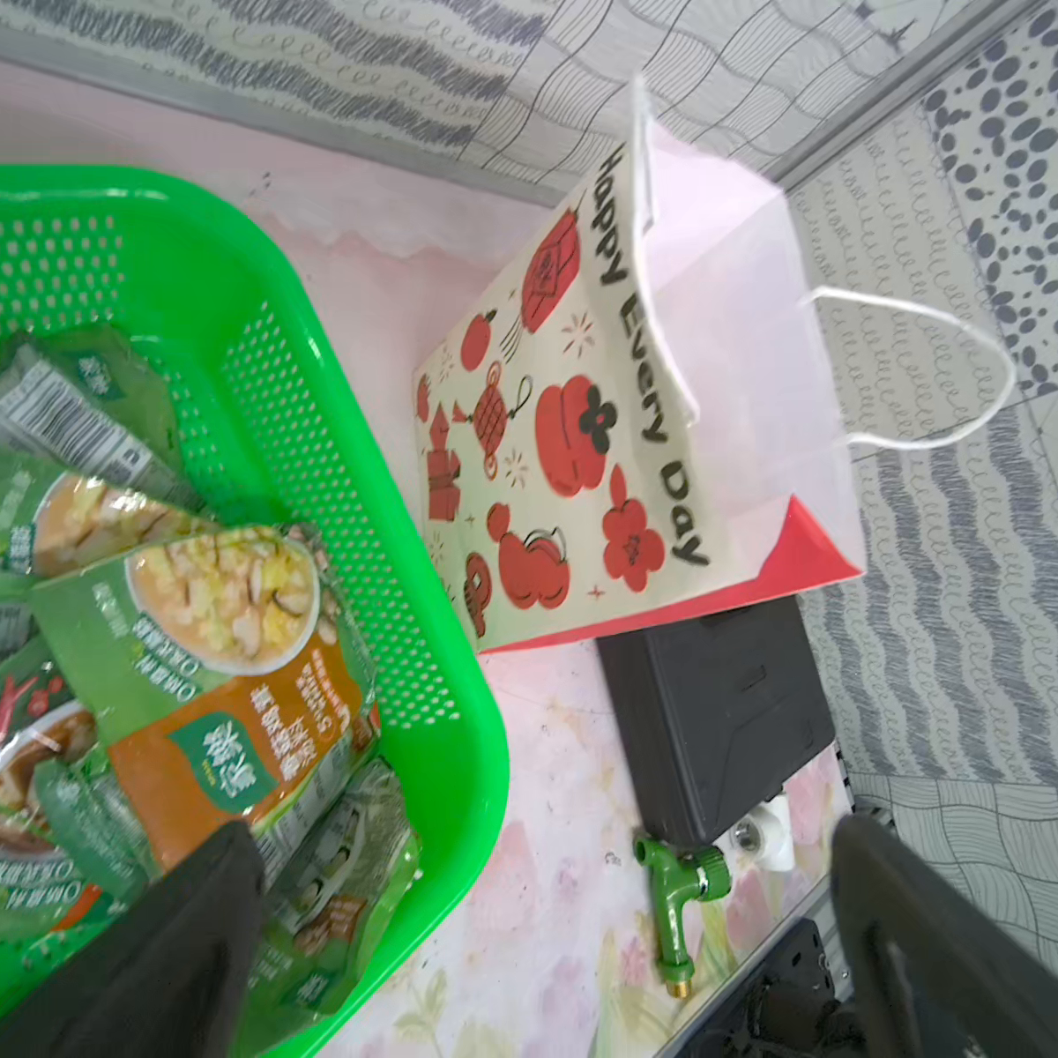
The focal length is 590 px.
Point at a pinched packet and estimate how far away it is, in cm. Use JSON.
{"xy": [202, 637], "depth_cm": 26.8}
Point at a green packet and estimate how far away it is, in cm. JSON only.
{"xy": [338, 894], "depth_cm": 27.3}
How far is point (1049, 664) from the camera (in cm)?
58.7
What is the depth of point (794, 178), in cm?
72.5
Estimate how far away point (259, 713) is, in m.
0.279
